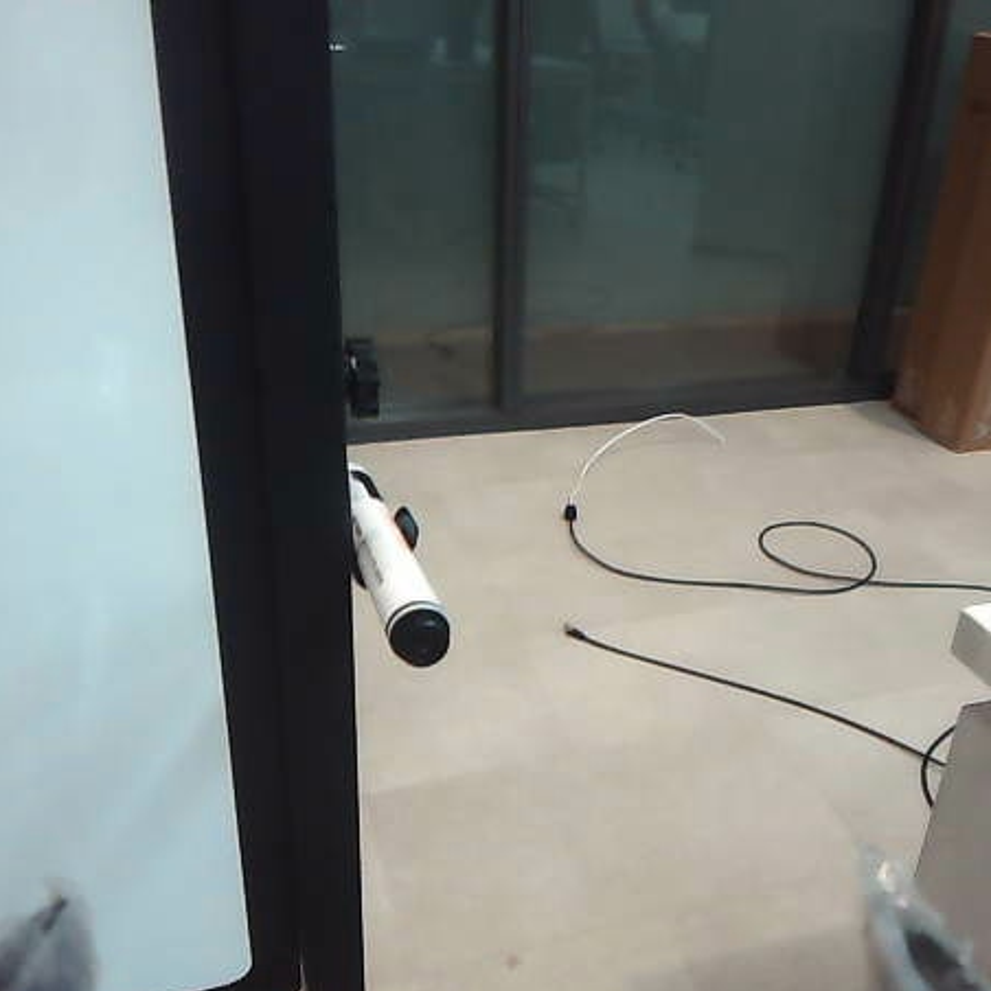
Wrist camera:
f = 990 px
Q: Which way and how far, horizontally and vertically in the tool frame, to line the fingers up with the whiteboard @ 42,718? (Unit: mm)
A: Shift 140 mm to the left and 111 mm down.
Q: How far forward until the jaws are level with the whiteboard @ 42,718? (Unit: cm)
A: Around 14.5 cm forward.
